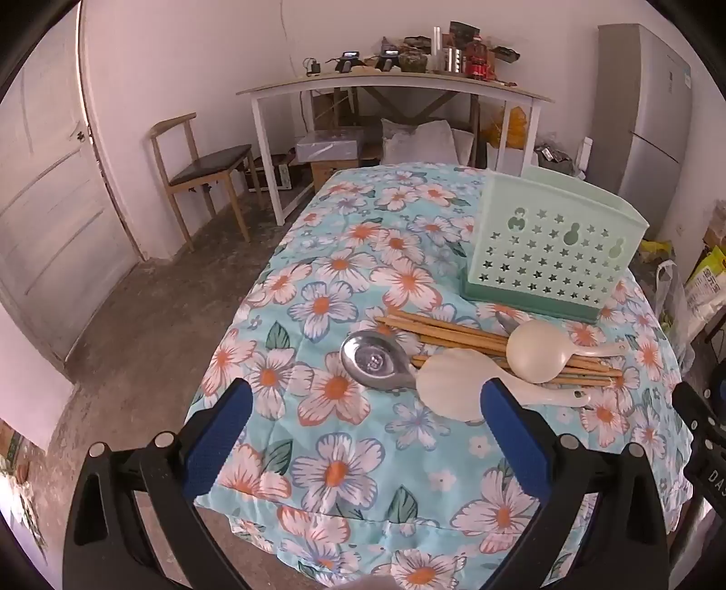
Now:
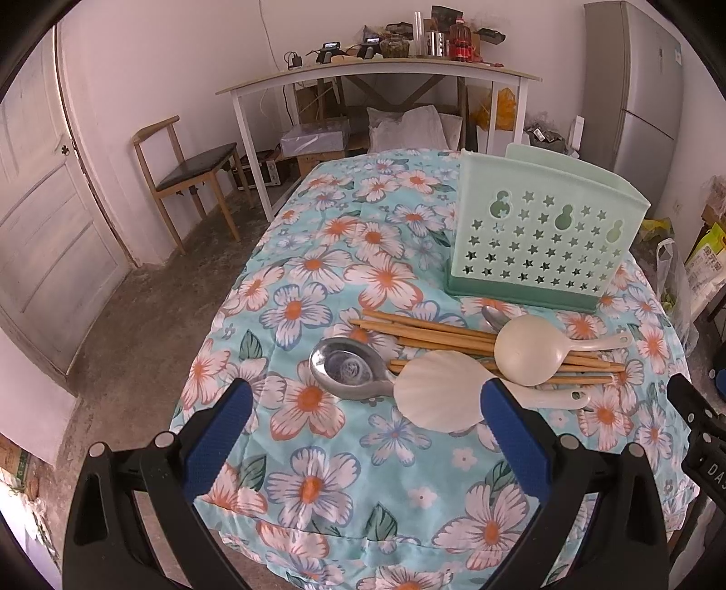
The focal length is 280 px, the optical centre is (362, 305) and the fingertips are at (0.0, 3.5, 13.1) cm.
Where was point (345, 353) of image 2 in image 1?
[372, 347]
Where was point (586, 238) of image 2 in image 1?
[590, 254]
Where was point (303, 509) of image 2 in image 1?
[328, 493]
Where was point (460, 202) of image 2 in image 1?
[481, 215]
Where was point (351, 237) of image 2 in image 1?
[375, 242]
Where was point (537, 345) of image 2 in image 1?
[544, 348]
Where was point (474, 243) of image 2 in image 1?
[492, 253]
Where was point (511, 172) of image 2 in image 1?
[528, 191]
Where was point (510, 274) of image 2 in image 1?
[521, 283]
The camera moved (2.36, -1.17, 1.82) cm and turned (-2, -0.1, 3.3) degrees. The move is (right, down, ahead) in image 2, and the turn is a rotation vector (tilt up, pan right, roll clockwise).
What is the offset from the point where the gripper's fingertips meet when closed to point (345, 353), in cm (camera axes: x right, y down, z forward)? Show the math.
In image 1: (372, 347)
Lens distortion: small
With the camera's turn undone = (372, 347) rotated by (2, 0.1, -3.3) degrees = (375, 336)
Shift in x = 375 - 345 = 30 px
Pixels from centre = 375 - 362 = 13 px
Depth = (focal length × move right - pixels from centre × move ahead) / shift = (280 × 2.36 - 13 × 1.82) / 30 = (660.8 - 23.66) / 30 = 637.14 / 30 = 21.2 cm
Right of the camera = (x - centre x) × depth / focal length = (345 - 362) × 21.2 / 280 = -1.3 cm
Down from the camera = (y - centre y) × depth / focal length = (353 - 305) × 21.2 / 280 = 3.6 cm
Offset = (right, down, depth) - fingertips = (-1.3, 3.6, 21.2) - (0.0, 3.5, 13.1) = (-1.3, 0.1, 8.1) cm
Between the fingers? no
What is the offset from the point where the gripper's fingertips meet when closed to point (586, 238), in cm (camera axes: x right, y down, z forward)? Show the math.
In image 1: (590, 254)
Lens distortion: too large to triangulate
Depth by eye ≈ 18.0 cm
Right of the camera ≈ 19.6 cm
Down from the camera ≈ -5.8 cm
Offset = (right, down, depth) - fingertips = (19.6, -5.8, 18.0) - (0.0, 3.5, 13.1) = (19.6, -9.3, 4.9) cm
Between the fingers? no
